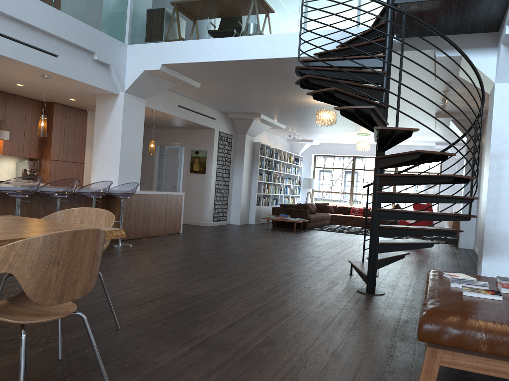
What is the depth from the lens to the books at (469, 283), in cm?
315.1
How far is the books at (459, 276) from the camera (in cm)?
346.5
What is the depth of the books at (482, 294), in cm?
288.4
